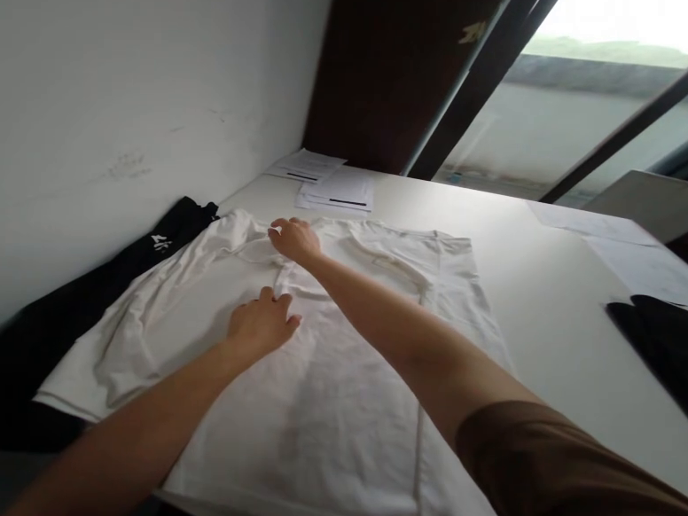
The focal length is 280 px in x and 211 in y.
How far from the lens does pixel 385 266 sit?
0.62 meters

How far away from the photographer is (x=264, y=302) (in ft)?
1.33

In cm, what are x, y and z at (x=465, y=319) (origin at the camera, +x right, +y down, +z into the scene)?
(20.3, 14.1, 56.0)

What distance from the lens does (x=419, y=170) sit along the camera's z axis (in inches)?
80.45

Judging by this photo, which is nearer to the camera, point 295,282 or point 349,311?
point 349,311

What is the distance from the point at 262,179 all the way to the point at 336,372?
2.374ft

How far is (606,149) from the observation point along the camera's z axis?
187.7cm

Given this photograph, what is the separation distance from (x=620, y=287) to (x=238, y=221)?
2.815ft

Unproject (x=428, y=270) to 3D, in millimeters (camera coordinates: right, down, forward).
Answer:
(168, 33, 651)

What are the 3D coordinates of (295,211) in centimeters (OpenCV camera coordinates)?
(-13.1, -16.8, 73.6)

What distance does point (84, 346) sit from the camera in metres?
0.30

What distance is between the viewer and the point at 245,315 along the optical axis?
1.203ft

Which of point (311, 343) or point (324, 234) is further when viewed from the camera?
point (324, 234)

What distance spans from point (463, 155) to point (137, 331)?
320.9 centimetres

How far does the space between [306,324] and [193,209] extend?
1.271ft

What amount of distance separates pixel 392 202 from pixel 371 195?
69 mm

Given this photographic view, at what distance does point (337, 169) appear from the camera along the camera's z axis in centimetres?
99.7

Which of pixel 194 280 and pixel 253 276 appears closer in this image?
pixel 194 280

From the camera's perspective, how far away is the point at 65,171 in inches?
13.45

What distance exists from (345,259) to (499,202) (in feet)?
2.32

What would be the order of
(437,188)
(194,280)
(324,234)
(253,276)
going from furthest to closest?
1. (437,188)
2. (324,234)
3. (253,276)
4. (194,280)

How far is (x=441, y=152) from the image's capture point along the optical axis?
1.93 meters

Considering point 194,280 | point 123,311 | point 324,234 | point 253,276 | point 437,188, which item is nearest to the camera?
point 123,311
